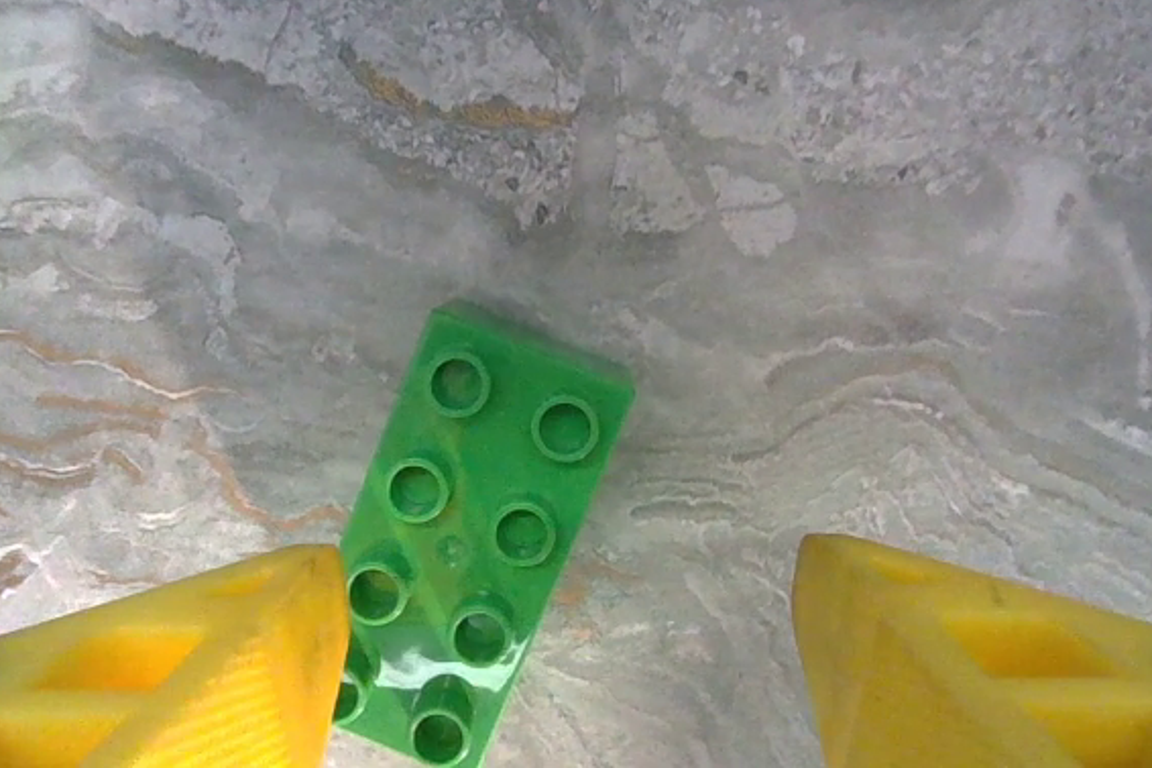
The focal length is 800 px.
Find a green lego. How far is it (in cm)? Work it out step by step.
Position in the image: (507, 420)
Opposite edges: (359, 497), (557, 579)
Size in the image = sqrt((557 - 359)**2 + (579 - 497)**2) = 214 px
Physical size ~ 3.2 cm
Depth = focal length * physical size / size in the image = 800 * 3.2 / 214 = 12.0 cm
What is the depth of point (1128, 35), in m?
0.13
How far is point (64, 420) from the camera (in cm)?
13.5
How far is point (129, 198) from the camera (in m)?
0.13
